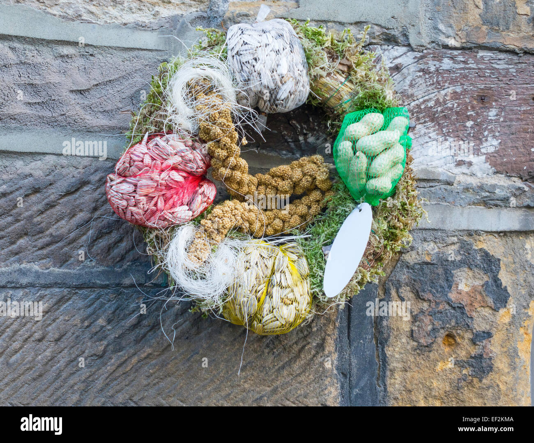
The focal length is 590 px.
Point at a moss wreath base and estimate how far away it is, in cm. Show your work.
Position in the image: (335, 97)
Edge pixels: (220, 31), (382, 273)
Apparent size = √((382 − 220)² + (273 − 31)²) = 291 px
True size ≈ 27.1 cm
Distance from the camera = focal length × true size ÷ apparent size = 590 × 27.1 ÷ 291 = 54.9 cm
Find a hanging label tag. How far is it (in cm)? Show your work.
Position in the image: (347, 250)
Edge pixels: (327, 295), (366, 204)
Apparent size = √((366 − 327)² + (295 − 204)²) = 99 px
True size ≈ 8.9 cm
Distance from the camera = focal length × true size ÷ apparent size = 590 × 8.9 ÷ 99 = 53.0 cm
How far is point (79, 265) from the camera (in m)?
0.566
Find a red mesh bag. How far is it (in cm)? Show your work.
Position in the image: (161, 182)
Edge pixels: (108, 200), (209, 165)
Apparent size = √((209 − 108)² + (200 − 165)²) = 107 px
True size ≈ 9.2 cm
Distance from the camera = focal length × true size ÷ apparent size = 590 × 9.2 ÷ 107 = 50.7 cm
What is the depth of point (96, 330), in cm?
56.8
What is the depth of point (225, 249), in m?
0.519
